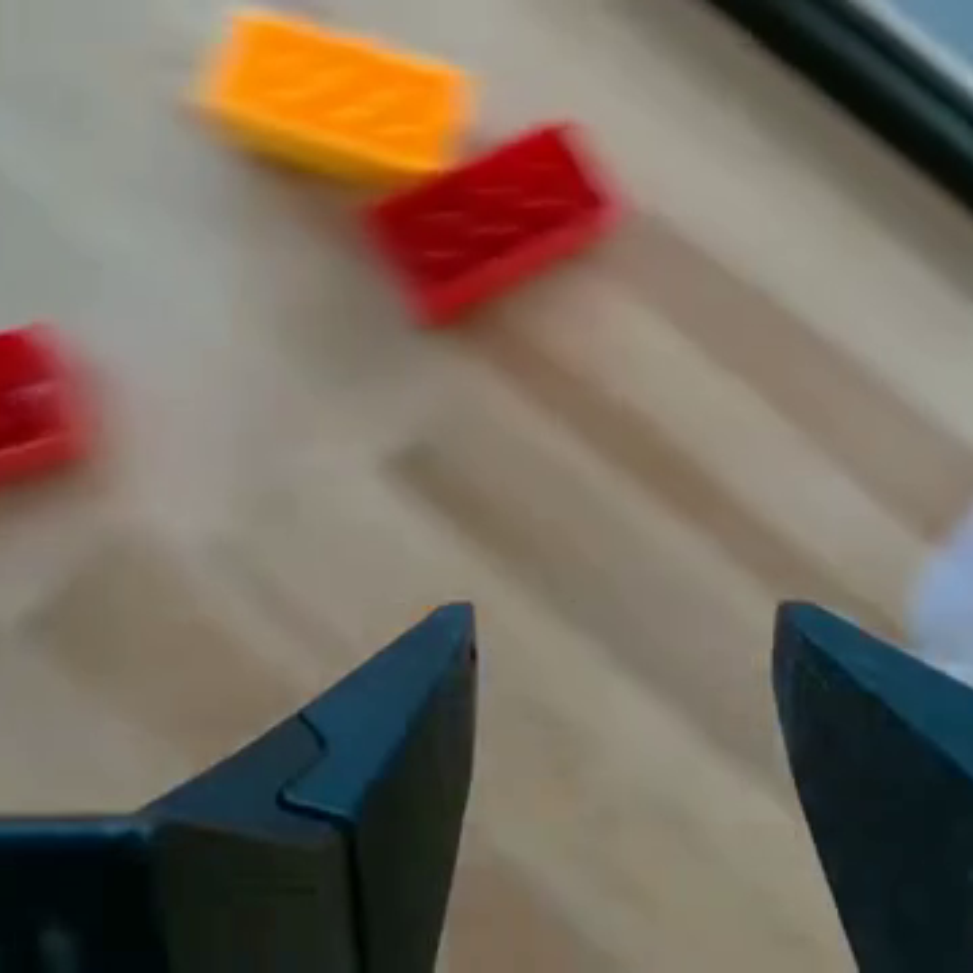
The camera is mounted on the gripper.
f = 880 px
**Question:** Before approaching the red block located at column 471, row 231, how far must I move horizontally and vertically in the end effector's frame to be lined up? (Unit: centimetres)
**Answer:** left: 3.3 centimetres, up: 3.8 centimetres

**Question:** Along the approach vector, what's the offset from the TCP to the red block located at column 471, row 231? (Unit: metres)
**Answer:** 0.153 metres

